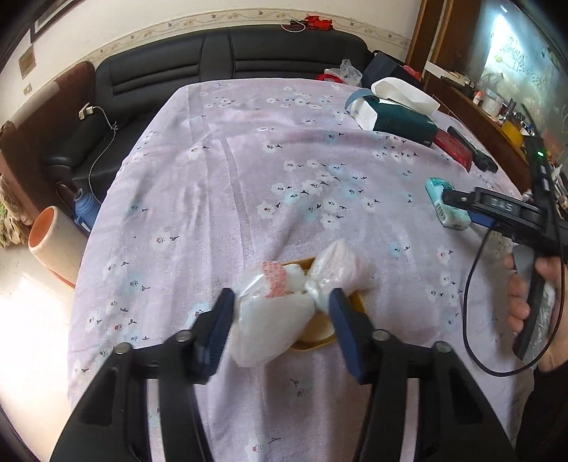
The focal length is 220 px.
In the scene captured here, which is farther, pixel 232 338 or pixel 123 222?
pixel 123 222

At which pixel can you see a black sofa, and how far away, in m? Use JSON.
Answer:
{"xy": [213, 60], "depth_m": 0.878}

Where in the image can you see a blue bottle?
(85, 210)

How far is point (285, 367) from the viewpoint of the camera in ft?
0.46

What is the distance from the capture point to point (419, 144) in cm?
28.9

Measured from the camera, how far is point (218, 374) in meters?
0.13

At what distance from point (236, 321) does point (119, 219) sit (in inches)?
7.67

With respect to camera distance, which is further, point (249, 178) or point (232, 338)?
point (249, 178)

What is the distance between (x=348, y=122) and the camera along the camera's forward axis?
1.057 ft

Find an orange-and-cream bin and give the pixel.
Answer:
[53,245]

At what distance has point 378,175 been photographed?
0.26 metres

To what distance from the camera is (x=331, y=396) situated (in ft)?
0.42

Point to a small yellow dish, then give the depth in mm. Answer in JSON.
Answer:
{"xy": [320, 334], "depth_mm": 134}

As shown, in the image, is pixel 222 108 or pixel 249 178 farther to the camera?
pixel 222 108

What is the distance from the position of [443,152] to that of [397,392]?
1.535 feet

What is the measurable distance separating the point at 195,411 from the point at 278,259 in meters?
0.15

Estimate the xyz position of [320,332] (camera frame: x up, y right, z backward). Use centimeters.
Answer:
(-6.3, 2.5, -13.4)

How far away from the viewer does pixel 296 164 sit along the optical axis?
0.26 meters

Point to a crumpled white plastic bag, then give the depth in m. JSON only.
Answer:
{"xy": [280, 313], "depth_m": 0.099}

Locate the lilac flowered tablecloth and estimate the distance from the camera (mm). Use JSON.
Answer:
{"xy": [249, 178], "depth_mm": 237}

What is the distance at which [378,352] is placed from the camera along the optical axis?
6.6cm

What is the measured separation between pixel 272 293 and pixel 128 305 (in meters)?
0.14

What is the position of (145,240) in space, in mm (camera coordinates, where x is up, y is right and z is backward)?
(-4, -134, -184)
